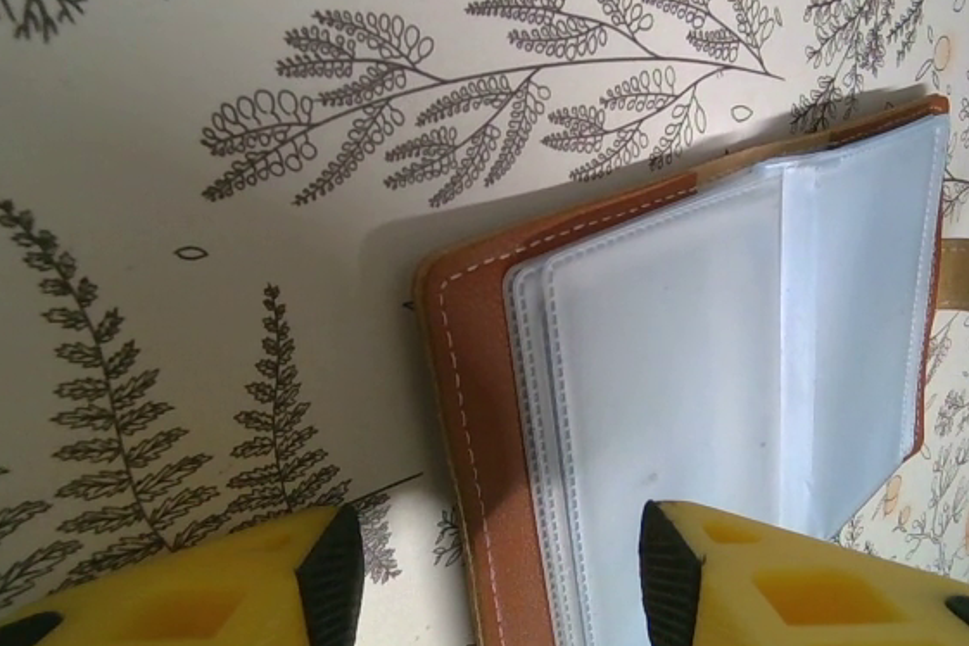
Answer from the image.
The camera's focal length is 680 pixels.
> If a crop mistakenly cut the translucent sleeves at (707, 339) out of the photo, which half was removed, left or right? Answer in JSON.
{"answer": "right"}
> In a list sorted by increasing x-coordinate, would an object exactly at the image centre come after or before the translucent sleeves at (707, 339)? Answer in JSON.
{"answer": "before"}
